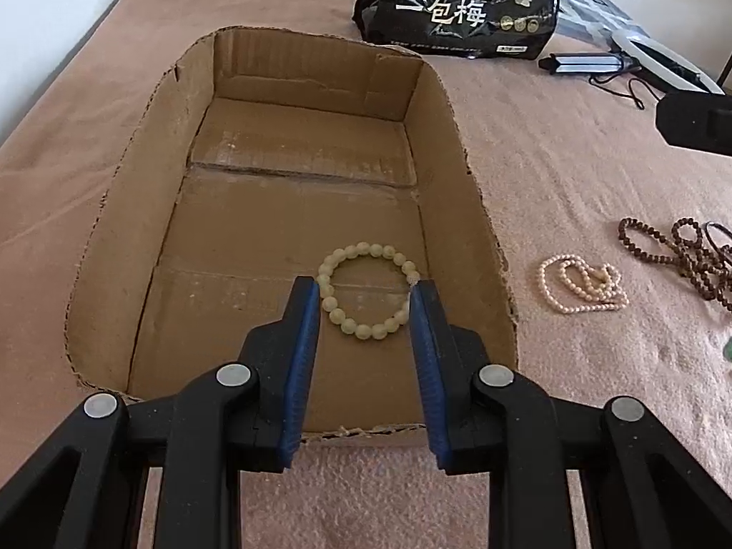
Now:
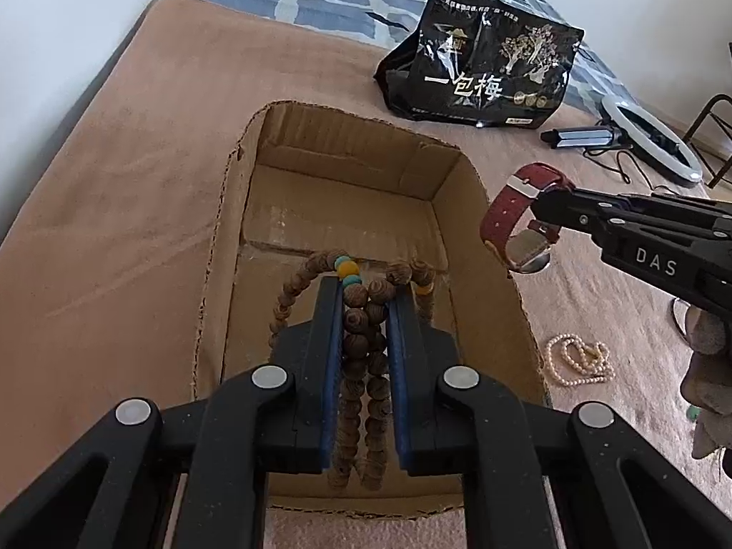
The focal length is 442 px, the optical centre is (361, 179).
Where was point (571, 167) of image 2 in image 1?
[574, 92]
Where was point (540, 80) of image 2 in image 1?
[527, 3]
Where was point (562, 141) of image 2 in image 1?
[562, 66]
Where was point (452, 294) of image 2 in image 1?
[421, 208]
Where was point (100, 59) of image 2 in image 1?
[80, 30]
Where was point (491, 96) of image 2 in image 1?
[474, 22]
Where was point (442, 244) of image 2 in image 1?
[412, 159]
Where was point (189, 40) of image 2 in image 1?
[166, 5]
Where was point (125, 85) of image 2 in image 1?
[101, 48]
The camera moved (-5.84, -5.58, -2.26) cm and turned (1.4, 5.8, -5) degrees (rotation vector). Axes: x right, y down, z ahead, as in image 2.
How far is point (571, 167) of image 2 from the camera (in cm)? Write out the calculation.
Same point in image 1: (574, 92)
Lens distortion: too large to triangulate
Estimated depth ≈ 52.4 cm
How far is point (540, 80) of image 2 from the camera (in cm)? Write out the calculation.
Same point in image 1: (527, 3)
Lens distortion: too large to triangulate
Estimated depth ≈ 50.6 cm
